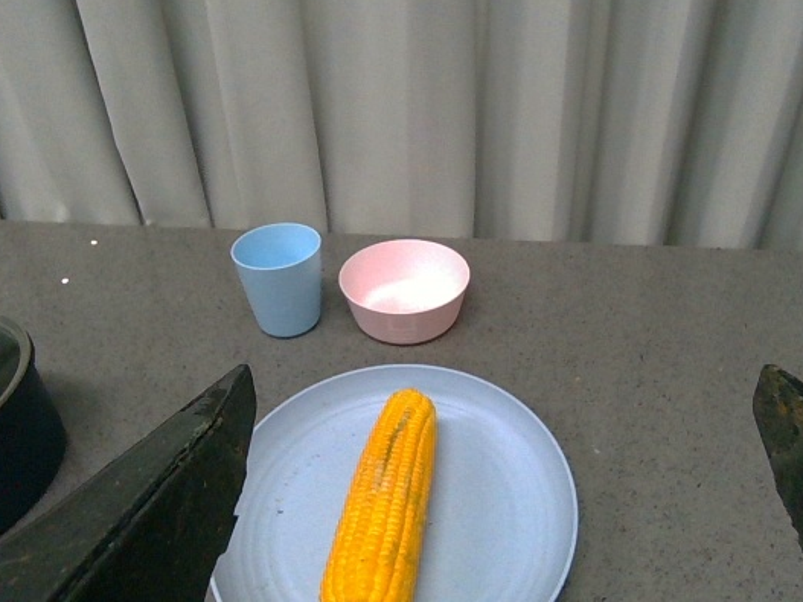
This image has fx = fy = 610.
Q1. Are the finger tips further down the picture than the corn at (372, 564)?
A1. no

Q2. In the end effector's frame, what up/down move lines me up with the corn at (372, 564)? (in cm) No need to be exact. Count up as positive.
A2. -23

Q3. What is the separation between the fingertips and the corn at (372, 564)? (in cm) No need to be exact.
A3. 26

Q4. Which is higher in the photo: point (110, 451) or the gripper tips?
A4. the gripper tips

